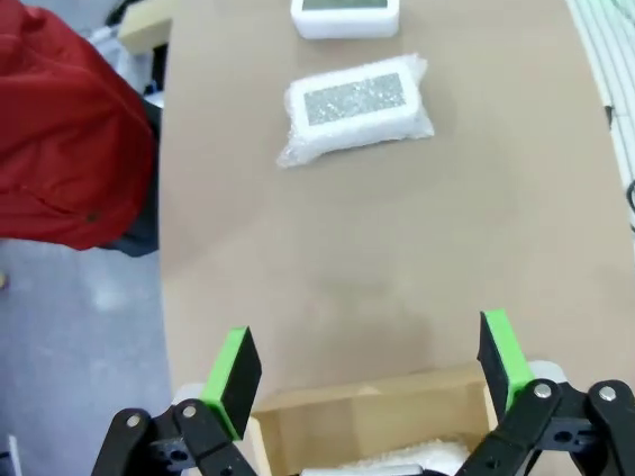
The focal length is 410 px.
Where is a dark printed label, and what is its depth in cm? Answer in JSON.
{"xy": [356, 108], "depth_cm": 43.1}
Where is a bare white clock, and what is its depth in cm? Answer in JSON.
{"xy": [345, 5], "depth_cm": 46.6}
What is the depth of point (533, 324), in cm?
43.1
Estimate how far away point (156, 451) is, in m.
0.082
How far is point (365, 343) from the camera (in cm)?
44.3
